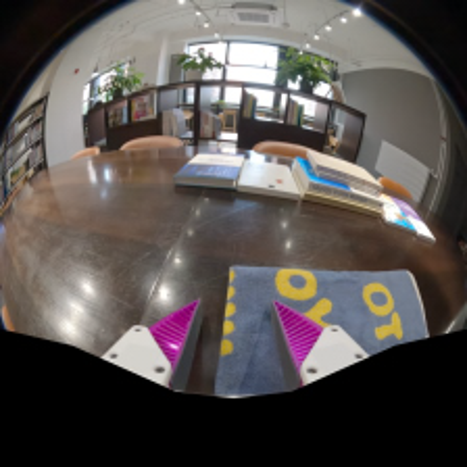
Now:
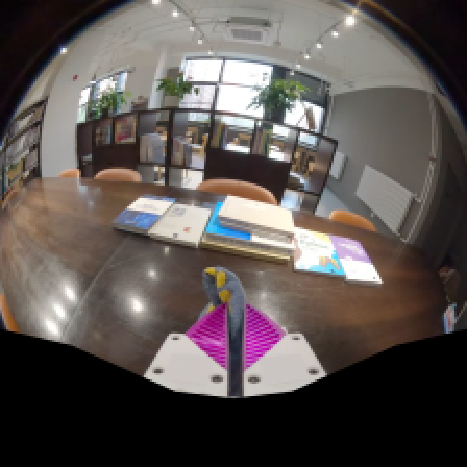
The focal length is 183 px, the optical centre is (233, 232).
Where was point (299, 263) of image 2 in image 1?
[387, 216]
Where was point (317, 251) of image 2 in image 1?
[390, 208]
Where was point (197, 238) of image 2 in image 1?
[296, 189]
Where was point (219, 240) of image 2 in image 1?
[323, 190]
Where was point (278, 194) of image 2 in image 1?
hidden
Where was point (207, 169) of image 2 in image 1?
[240, 140]
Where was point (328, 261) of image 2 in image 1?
[401, 218]
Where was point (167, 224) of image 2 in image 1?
[253, 175]
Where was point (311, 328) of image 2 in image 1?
[416, 273]
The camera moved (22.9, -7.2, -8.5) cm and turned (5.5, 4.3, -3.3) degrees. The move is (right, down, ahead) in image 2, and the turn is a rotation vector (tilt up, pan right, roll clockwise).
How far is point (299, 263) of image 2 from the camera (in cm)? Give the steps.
Same point in image 1: (387, 216)
Lens distortion: too large to triangulate
Depth by eye ≈ 50.7 cm
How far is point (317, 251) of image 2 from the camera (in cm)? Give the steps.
Same point in image 1: (390, 208)
Lens distortion: too large to triangulate
Depth by eye ≈ 57.4 cm
